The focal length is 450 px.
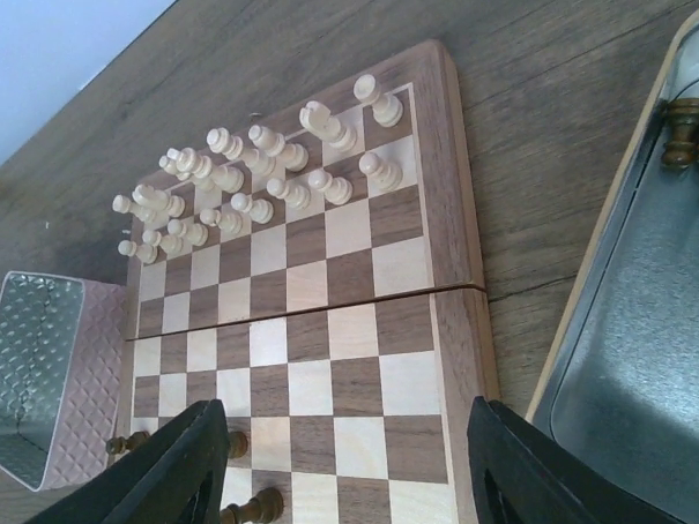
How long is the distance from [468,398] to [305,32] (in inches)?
11.72

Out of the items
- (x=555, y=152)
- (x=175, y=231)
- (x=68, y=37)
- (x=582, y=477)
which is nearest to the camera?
(x=582, y=477)

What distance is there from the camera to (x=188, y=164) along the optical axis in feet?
0.93

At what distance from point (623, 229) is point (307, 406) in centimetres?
18.1

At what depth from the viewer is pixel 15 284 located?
0.46 meters

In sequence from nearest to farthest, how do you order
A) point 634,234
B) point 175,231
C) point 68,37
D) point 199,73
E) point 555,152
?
point 634,234 → point 555,152 → point 175,231 → point 199,73 → point 68,37

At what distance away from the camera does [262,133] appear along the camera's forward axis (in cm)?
25.9

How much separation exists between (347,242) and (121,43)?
0.48 meters

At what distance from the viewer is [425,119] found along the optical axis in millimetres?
247

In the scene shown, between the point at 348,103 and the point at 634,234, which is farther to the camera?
the point at 348,103

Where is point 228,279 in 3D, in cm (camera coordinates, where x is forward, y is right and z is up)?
(30.7, -8.3, -1.2)

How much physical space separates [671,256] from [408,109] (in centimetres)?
14.7

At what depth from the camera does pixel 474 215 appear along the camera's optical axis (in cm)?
23.8

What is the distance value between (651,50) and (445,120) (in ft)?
0.33

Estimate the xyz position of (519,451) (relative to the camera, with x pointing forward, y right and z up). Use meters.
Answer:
(0.069, 0.026, -0.029)

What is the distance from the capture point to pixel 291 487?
0.25 meters

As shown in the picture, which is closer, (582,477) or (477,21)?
(582,477)

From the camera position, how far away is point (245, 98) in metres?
0.38

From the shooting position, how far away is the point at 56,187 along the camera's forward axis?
55.0cm

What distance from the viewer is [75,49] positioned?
1.794ft

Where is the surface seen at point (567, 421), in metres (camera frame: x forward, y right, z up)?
(0.202, 0.098, -0.072)

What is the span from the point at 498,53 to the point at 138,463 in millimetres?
272
